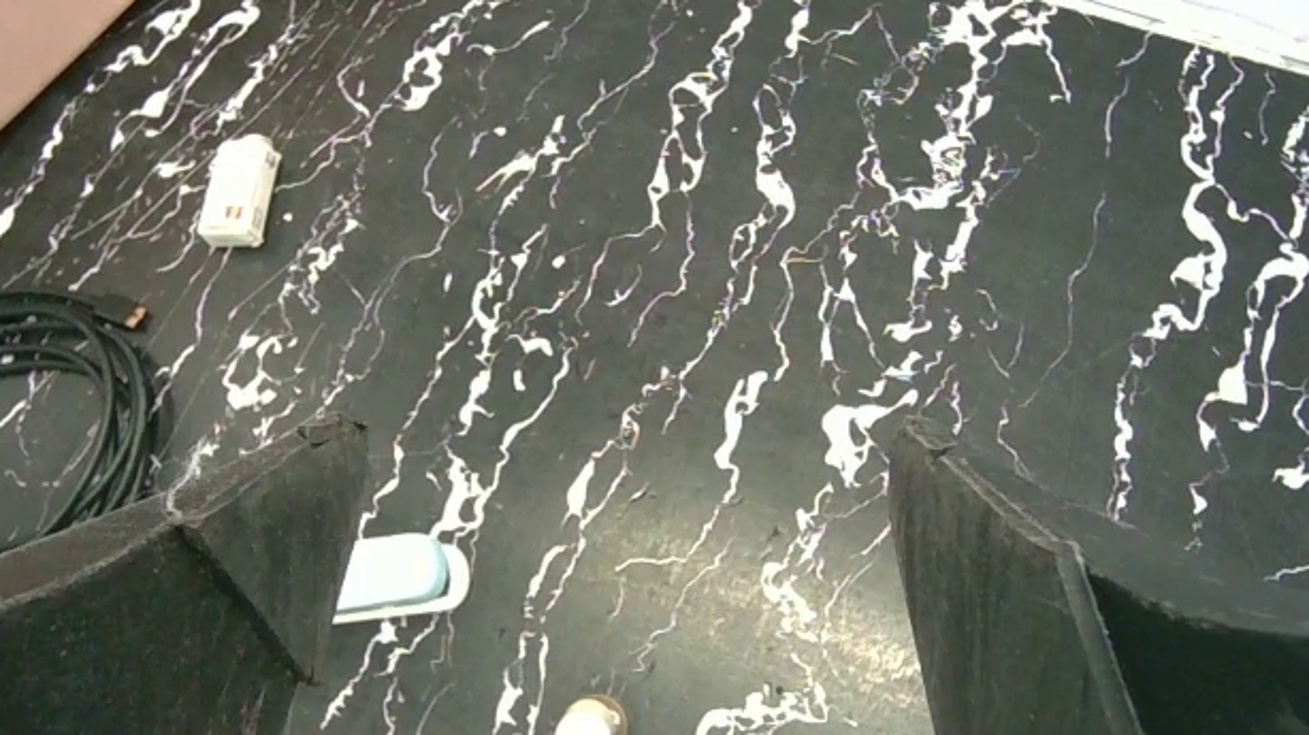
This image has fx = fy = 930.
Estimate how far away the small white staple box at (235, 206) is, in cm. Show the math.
Real size ≈ 6.4 cm
Edges: (228, 246), (250, 135)
Size in pixels = √((250 − 228)² + (246 − 135)²) = 113 px
Distance from the camera = focal length × real size / size in pixels = 930 × 6.4 / 113 = 52.7 cm
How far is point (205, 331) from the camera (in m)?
0.49
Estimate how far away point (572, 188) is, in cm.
50.6
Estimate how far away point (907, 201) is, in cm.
49.2
